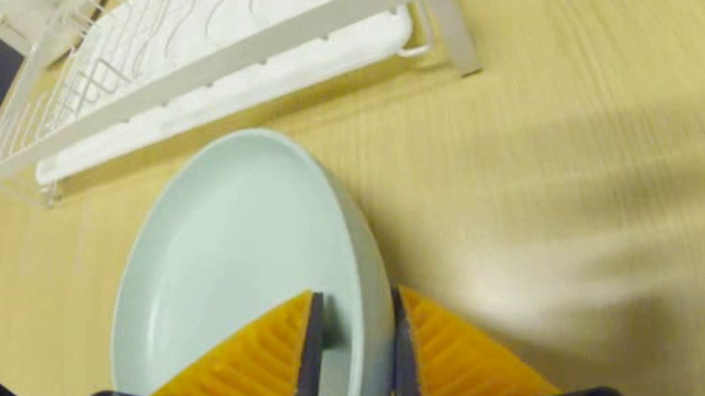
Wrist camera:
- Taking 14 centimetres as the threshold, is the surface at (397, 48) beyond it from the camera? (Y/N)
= Y
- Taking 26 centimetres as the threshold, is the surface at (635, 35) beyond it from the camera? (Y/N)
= N
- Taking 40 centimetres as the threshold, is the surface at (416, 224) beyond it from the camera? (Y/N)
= N
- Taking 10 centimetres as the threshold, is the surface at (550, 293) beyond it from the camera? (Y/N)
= Y
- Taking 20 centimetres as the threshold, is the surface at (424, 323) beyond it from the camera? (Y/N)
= N
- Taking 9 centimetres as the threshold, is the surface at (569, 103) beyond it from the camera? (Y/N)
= Y
